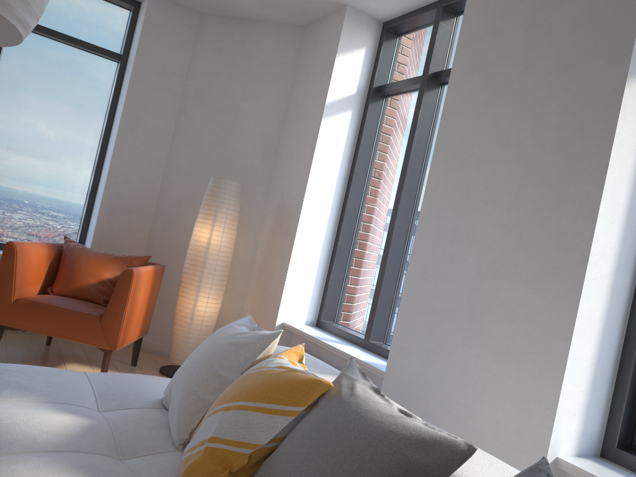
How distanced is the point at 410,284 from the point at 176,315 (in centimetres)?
206

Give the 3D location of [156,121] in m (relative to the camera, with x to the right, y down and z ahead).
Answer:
(-1.40, -1.02, 4.78)

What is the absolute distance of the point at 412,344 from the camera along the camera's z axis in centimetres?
278

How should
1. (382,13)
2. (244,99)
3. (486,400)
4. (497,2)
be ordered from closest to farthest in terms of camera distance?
(486,400) → (497,2) → (382,13) → (244,99)

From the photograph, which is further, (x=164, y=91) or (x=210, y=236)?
(x=164, y=91)

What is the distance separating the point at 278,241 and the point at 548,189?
2357mm

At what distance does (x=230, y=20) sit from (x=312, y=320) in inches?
106

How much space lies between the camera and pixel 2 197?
4.66m

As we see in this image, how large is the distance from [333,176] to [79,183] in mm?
2393

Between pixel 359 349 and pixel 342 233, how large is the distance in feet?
3.24

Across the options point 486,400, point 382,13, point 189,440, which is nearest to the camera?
point 189,440

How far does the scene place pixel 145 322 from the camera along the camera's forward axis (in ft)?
13.2

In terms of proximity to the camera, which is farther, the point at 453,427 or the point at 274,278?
the point at 274,278

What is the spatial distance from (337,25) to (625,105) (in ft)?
8.36

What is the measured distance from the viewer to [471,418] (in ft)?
7.80

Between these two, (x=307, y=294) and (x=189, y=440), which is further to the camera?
(x=307, y=294)

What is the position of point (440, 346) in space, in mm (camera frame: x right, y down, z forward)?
(582, 511, 2613)

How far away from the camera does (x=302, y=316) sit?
13.6 ft

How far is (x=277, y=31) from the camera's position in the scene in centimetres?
470

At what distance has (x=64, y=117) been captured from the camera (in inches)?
191

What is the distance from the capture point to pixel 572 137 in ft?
7.32

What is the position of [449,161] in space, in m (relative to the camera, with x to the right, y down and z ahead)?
(0.67, -0.40, 2.82)

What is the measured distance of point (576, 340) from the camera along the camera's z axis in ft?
6.81
